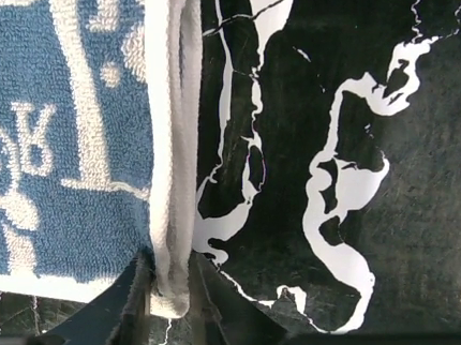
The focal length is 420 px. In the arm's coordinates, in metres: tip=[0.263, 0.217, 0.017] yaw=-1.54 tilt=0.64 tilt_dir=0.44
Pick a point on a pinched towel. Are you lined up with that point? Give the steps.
Pinched towel: at (12, 146)
Where the gripper would land if lowered vertically: (169, 263)
Offset right in the image ~ -0.051 m
Offset up in the image ~ 0.042 m
Image right, in the arm's axes = (cos(yaw), sin(yaw)) = (cos(-1.54), sin(-1.54)) = (0.031, -1.000)
Image up, in the arm's axes = (-sin(yaw), cos(yaw)) = (1.000, 0.031)
Move = offset right * image right + offset up * image up = -0.051 * (0.031, -1.000) + 0.042 * (1.000, 0.031) = (0.040, 0.052) m
Goal = tip + move = (0.263, 0.217) + (0.040, 0.052) = (0.303, 0.269) m
Distance to move = sqrt(0.040**2 + 0.052**2) = 0.066 m
Lined up (within 0.02 m)? 0.066 >= 0.02, so no
